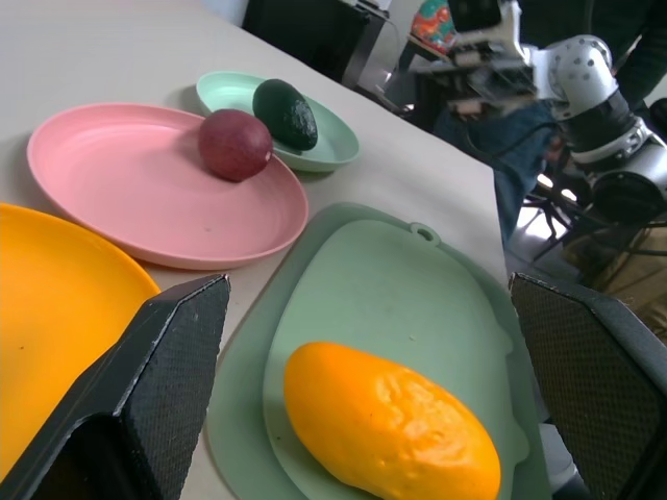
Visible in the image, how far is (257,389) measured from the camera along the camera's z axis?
0.209 meters

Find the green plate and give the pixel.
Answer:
(324, 159)

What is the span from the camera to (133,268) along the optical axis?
213 millimetres

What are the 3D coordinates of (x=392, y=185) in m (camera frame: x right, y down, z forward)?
(0.070, -0.079, 0.487)

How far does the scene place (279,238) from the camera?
302 mm

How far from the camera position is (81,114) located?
30.5 cm

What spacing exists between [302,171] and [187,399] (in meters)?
0.362

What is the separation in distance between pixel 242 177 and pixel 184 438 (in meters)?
0.289

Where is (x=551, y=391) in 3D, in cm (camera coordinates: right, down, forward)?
(4.5, 2.8, 8.3)

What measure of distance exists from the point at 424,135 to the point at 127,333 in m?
0.712

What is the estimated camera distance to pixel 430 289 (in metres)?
0.345

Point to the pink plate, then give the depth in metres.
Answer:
(157, 186), 0.300 metres

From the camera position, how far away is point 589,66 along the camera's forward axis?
1.134 feet

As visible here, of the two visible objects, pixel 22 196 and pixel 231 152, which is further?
pixel 231 152

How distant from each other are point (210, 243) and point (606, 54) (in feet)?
1.209

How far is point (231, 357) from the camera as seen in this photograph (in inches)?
8.53

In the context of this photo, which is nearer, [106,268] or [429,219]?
[106,268]

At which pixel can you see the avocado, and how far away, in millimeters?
(287, 114), 424 millimeters

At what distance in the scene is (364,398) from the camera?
6.63 inches

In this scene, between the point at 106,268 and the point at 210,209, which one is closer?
the point at 106,268

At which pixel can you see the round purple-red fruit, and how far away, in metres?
(235, 145), 0.326 metres
